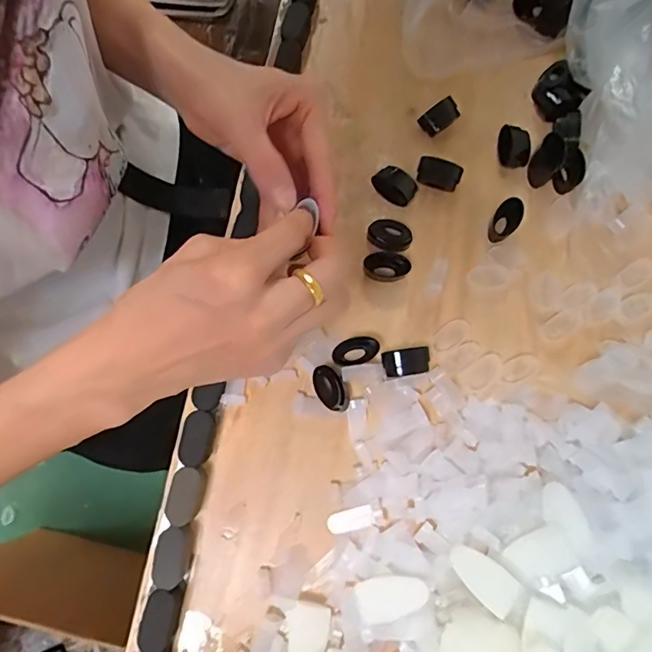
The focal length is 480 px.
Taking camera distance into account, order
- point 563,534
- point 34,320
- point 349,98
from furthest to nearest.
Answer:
point 349,98 → point 34,320 → point 563,534

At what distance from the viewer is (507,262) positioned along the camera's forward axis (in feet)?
1.202

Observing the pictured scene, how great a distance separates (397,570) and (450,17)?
44.2cm

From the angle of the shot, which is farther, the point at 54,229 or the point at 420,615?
the point at 420,615

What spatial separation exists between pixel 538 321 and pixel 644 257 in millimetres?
104

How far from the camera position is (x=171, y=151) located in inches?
15.96

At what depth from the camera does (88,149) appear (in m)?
0.268

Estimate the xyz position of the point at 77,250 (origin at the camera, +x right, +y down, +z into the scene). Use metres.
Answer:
(-0.150, -0.046, 0.290)

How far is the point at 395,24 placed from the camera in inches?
16.17

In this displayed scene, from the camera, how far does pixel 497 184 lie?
0.385m

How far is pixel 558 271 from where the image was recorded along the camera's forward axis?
0.368 meters

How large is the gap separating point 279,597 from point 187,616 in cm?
6.3

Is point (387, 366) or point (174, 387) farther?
point (387, 366)

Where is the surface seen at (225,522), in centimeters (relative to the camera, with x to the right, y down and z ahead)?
(-7.0, 13.6, 33.3)

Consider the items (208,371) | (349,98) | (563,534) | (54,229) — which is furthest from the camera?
(349,98)

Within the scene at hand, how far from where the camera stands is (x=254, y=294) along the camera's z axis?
0.709 ft

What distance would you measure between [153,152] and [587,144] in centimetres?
34.8

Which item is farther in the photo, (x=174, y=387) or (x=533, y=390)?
(x=533, y=390)

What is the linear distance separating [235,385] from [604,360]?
26.9cm

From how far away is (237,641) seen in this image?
0.316 meters

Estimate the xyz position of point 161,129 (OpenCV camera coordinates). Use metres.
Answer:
(-0.136, -0.163, 0.399)

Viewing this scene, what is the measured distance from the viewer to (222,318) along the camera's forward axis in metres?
0.219

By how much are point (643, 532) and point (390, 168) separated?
30.4 cm
